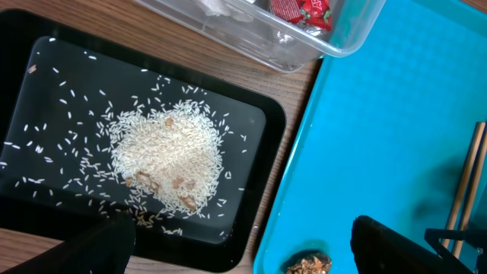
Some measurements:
What direction, left or right, puts the gripper in line with the black tray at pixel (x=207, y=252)?

Left

Based on the hand-eye camera, up or down to aim at the black tray?

Down

depth of the black tray

Roughly 275 mm

